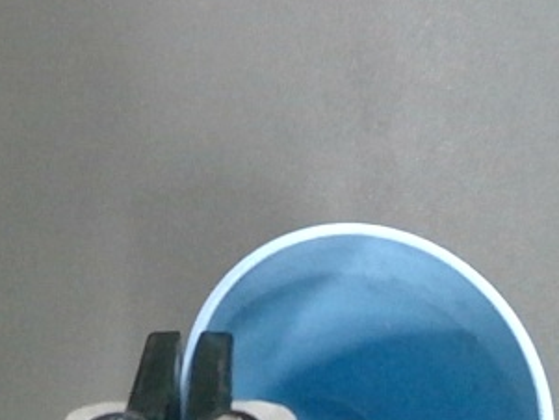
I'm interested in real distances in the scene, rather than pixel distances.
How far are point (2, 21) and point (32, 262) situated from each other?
0.391 ft

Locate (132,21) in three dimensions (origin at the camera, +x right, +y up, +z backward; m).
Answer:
(-0.069, 0.089, -0.329)

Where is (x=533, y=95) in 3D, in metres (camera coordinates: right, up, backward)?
(0.114, 0.052, -0.327)

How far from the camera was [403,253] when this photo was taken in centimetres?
17.3

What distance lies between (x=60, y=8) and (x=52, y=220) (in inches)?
4.14

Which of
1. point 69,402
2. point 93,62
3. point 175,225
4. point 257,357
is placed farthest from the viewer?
point 93,62

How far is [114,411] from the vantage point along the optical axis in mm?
131

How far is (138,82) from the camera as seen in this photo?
0.319 meters

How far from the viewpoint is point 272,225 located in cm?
30.2

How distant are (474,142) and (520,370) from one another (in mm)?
173

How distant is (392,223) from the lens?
30.5 centimetres

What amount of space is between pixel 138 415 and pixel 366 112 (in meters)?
0.218

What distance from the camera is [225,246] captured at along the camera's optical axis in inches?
11.75

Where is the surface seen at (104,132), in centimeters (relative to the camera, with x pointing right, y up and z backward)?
(-7.7, 3.4, -31.1)

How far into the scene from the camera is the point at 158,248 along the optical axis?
0.297m

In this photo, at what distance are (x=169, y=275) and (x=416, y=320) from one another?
0.132m

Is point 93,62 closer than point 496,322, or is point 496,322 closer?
point 496,322

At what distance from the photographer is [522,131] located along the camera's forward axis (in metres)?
0.321

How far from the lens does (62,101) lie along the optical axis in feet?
1.032

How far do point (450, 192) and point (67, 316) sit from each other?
16.6 centimetres

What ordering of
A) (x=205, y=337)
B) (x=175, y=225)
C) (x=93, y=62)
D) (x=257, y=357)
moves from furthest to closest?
(x=93, y=62) → (x=175, y=225) → (x=257, y=357) → (x=205, y=337)

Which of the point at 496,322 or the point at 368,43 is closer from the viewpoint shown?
the point at 496,322

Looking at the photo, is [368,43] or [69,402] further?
[368,43]
